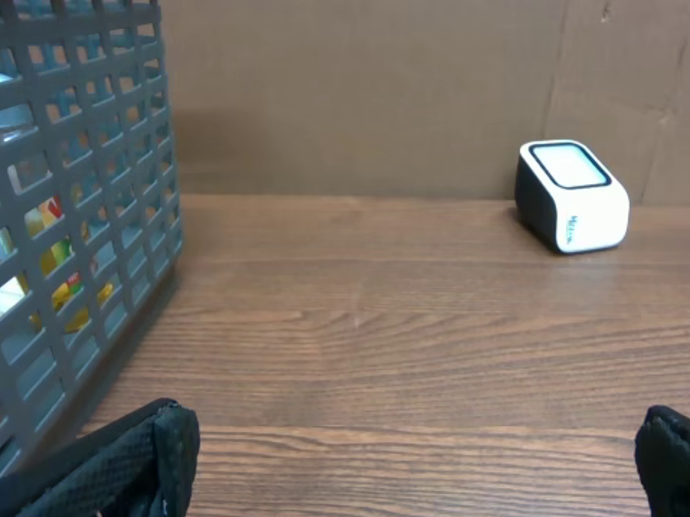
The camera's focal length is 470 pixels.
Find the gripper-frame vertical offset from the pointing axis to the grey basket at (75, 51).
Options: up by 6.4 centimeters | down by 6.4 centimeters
up by 6.4 centimeters

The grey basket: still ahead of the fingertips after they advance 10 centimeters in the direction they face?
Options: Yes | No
Yes

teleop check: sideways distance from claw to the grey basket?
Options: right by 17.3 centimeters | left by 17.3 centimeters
left by 17.3 centimeters

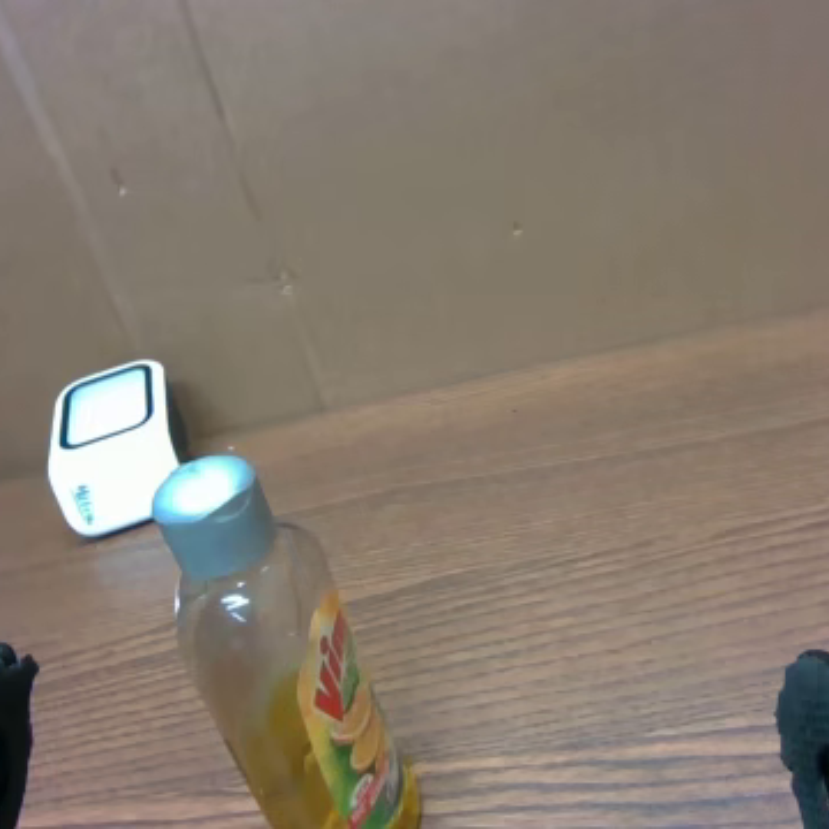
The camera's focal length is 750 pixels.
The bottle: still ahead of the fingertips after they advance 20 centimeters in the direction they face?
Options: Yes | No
No

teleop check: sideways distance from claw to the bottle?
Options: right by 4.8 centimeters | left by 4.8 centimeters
left by 4.8 centimeters

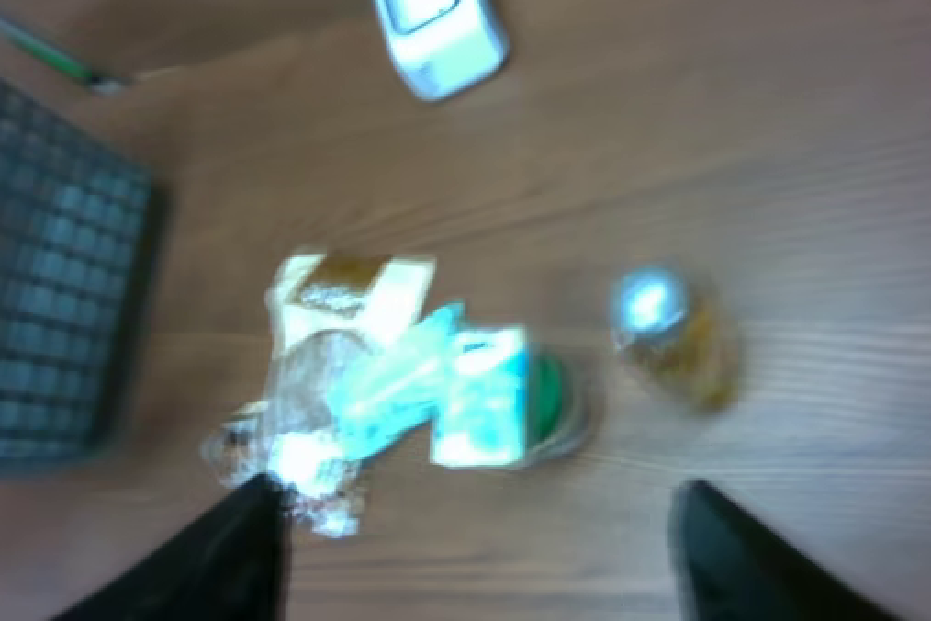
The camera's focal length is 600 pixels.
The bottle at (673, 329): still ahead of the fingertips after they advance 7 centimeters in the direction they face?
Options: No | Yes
Yes

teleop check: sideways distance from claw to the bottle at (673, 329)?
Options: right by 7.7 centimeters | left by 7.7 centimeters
right by 7.7 centimeters

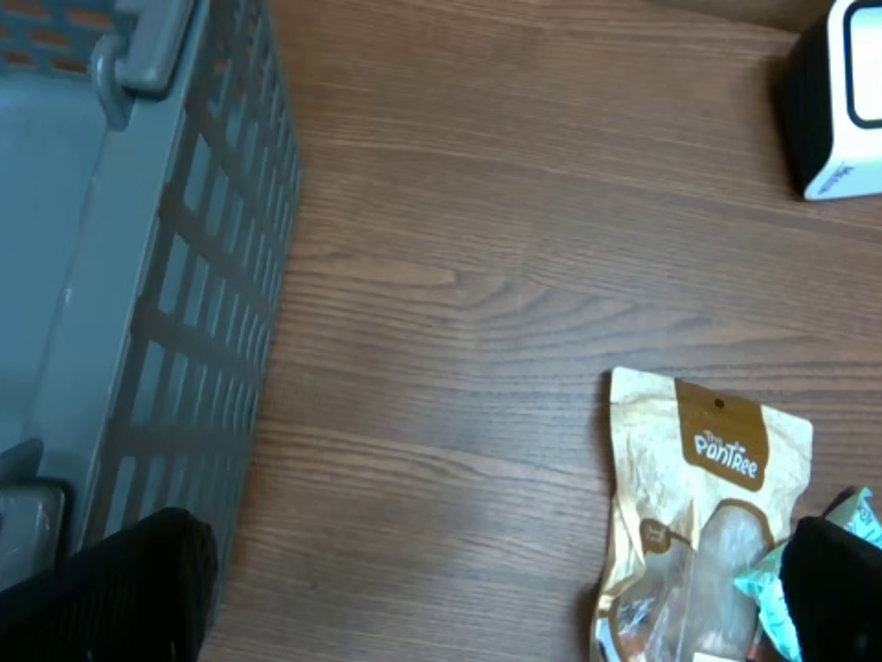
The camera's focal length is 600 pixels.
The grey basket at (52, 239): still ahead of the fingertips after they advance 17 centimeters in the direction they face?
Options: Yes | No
Yes

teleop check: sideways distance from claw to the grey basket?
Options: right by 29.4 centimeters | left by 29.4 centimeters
left by 29.4 centimeters

